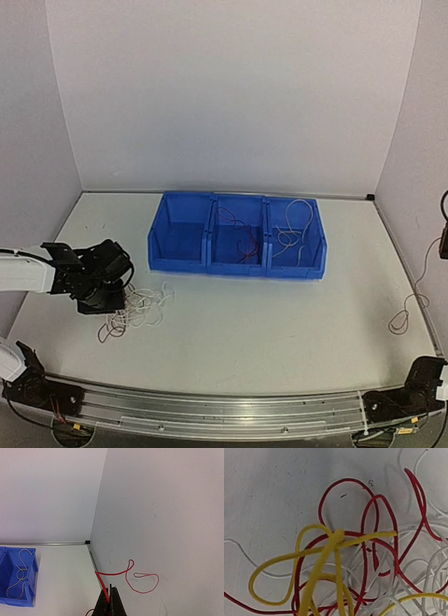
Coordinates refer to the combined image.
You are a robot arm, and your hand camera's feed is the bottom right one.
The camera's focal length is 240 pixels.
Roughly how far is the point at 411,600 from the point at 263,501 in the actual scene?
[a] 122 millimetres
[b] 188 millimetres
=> a
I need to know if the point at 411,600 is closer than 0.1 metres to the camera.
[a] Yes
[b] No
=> b
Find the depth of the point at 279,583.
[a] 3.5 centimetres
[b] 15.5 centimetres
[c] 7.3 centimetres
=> b
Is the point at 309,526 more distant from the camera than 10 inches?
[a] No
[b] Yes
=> a
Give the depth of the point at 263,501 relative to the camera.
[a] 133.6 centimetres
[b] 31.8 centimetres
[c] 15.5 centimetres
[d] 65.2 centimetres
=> c
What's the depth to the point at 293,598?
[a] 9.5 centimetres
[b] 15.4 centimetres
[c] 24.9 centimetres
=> b
